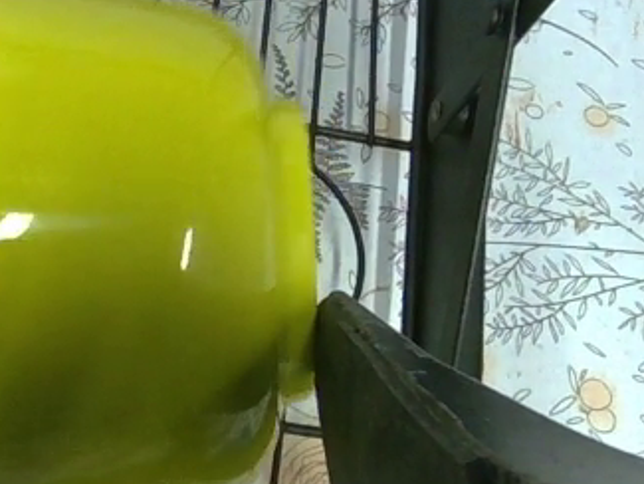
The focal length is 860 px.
### What's the length of the vector from the spot at pixel (76, 413) to the spot at pixel (333, 68)?
A: 15.8 in
B: 8.1 in
B

### Can you tell how far the spot at pixel (327, 10) is from the camera?
A: 20.3 in
B: 12.1 in
B

### More than 10 in between the camera and the spot at pixel (76, 413)?
A: No
B: Yes
A

